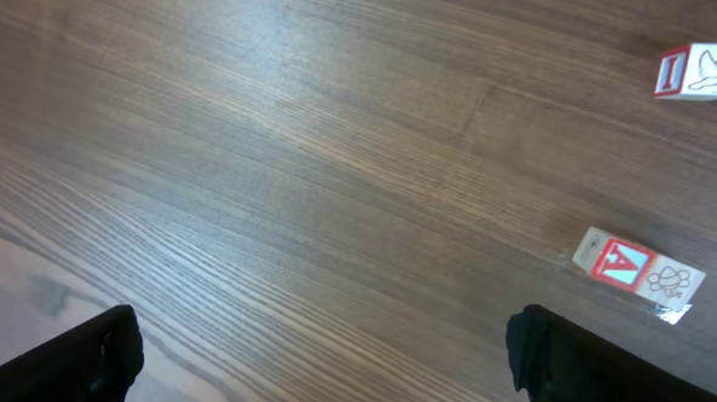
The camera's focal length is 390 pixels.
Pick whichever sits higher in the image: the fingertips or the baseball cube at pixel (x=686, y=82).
The baseball cube at pixel (x=686, y=82) is higher in the image.
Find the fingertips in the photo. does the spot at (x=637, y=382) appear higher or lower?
In the photo, the spot at (x=637, y=382) appears lower than the fingertips.
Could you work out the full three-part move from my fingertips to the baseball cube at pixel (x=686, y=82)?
You'd move 214 millimetres right, 26 millimetres up and 167 millimetres forward.
